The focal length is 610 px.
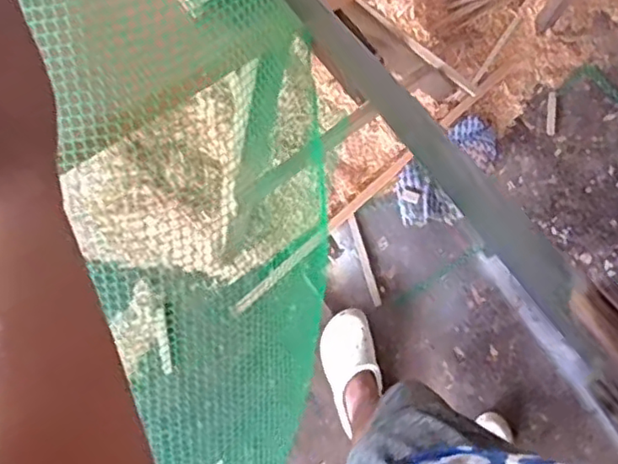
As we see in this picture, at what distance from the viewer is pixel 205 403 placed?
1.590 m

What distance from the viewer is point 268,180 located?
5.344 ft

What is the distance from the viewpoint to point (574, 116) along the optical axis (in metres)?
1.644

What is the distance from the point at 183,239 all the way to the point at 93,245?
218 millimetres

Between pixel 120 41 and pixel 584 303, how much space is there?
19.29 inches

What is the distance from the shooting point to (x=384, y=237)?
161.4 cm

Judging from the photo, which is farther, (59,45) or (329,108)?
(329,108)

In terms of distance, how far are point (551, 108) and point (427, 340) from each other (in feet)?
2.489

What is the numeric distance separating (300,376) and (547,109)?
100.2 centimetres

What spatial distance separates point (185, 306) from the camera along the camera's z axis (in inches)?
65.01

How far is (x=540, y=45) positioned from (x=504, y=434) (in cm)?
109.1

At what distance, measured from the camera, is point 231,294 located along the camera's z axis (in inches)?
64.25

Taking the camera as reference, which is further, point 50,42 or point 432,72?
point 432,72

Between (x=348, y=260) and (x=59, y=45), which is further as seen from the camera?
(x=348, y=260)

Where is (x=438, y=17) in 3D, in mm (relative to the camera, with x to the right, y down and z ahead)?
(363, -605, 1638)

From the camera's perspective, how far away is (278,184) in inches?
64.24

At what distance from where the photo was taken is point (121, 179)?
68.91 inches

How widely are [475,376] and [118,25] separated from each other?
1227mm

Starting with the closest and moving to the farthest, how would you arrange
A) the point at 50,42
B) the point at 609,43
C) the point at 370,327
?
1. the point at 50,42
2. the point at 370,327
3. the point at 609,43

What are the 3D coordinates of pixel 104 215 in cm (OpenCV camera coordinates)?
(-52.2, -4.9, 174.4)

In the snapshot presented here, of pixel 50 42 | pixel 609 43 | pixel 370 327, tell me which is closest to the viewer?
pixel 50 42

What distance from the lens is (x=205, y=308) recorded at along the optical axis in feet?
5.392

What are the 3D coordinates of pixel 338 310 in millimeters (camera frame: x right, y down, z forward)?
(81, 195, 1563)
